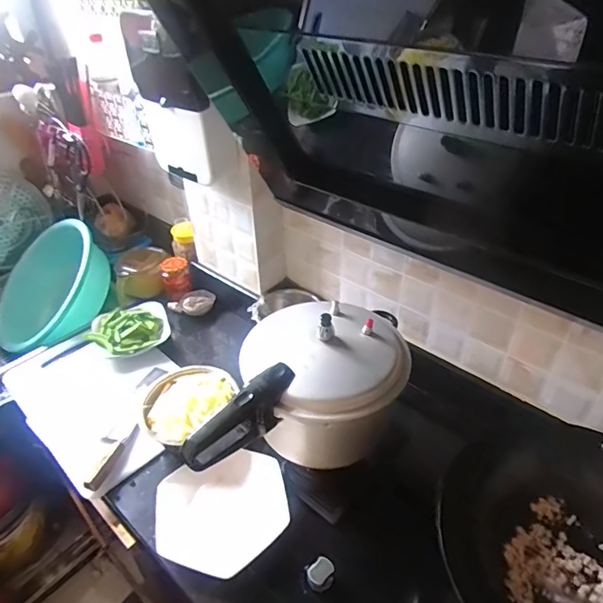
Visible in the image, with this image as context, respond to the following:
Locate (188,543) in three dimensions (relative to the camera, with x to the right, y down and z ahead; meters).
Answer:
(-0.177, 0.381, 0.733)

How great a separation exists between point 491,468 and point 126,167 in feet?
3.91

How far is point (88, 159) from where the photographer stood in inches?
47.74

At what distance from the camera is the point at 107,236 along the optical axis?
4.506ft

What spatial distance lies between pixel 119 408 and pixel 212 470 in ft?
0.98

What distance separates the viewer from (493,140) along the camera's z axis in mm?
788

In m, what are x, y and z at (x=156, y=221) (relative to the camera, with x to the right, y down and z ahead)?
(-0.442, -0.244, 1.420)

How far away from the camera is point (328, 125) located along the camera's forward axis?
1270mm

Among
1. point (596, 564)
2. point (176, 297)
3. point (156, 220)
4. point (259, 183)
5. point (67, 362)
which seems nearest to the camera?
point (596, 564)

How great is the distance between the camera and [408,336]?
95.4 cm

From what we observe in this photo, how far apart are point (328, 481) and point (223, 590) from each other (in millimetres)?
229

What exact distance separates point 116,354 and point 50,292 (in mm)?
438

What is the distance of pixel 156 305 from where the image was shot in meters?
1.19

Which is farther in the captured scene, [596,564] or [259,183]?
[259,183]

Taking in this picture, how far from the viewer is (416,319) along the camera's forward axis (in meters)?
0.93

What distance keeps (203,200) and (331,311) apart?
490 mm

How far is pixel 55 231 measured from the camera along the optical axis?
129.9 centimetres

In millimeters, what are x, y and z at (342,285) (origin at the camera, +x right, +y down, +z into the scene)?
(94, -37, 1057)

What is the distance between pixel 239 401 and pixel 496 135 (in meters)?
0.60

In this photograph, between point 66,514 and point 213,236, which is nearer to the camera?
point 213,236

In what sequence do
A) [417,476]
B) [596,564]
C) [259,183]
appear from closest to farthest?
[596,564] < [417,476] < [259,183]

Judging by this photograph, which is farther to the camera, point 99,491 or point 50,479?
point 50,479

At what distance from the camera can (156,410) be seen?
0.89 m
